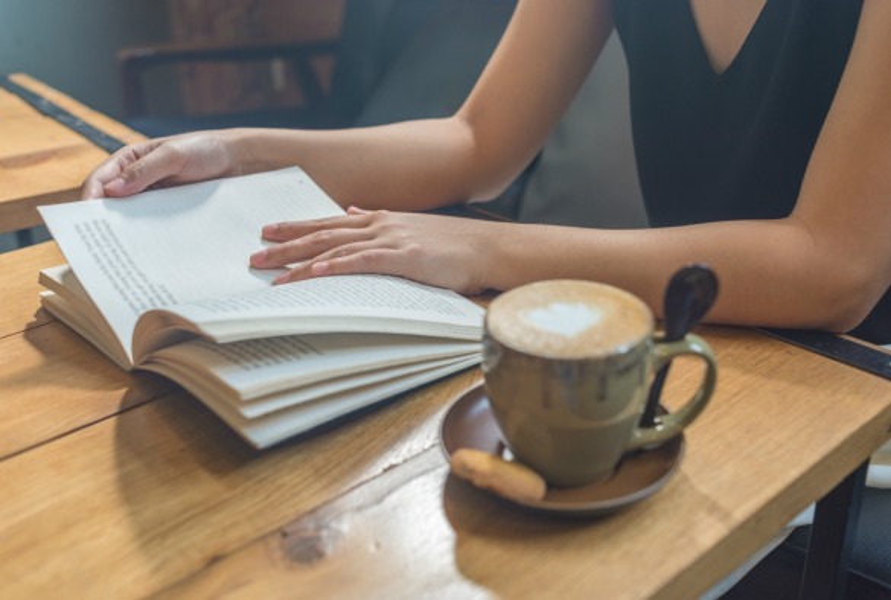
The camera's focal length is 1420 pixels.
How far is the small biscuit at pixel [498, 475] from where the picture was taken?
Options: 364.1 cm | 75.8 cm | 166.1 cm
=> 75.8 cm
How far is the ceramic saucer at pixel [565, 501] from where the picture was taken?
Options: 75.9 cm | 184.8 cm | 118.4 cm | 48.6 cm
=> 75.9 cm
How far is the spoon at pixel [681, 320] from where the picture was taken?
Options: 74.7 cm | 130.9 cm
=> 74.7 cm
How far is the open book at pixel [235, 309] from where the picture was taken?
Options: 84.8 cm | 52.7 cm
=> 84.8 cm
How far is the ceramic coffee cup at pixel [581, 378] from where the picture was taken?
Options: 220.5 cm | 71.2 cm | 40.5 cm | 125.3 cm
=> 71.2 cm
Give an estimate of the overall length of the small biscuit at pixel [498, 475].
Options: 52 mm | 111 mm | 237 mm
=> 52 mm
